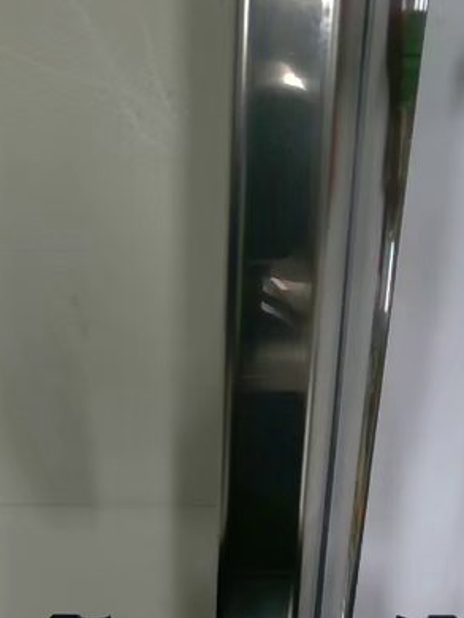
Which is the more faraway one, pixel (7,265) or pixel (246,371)?
A. pixel (7,265)
B. pixel (246,371)
A
How far away does pixel (143,411) sit from the point where this was shot?
A. 0.045 metres
B. 0.181 metres
C. 0.071 metres
D. 0.114 metres
D
Which one is closer to the lens, pixel (84,602) or pixel (89,94), in this image?
A. pixel (89,94)
B. pixel (84,602)
A
How far away from the viewer does pixel (103,30) sit?
A. 0.413 metres
B. 0.047 metres
C. 0.097 metres
D. 0.201 metres
C
how far apart pixel (143,411) and pixel (84,602)
A. 0.045 metres
B. 0.021 metres
A
What depth does the camera see pixel (189,297) at?
A. 0.056 metres
B. 0.210 metres
C. 0.108 metres
D. 0.029 metres
C
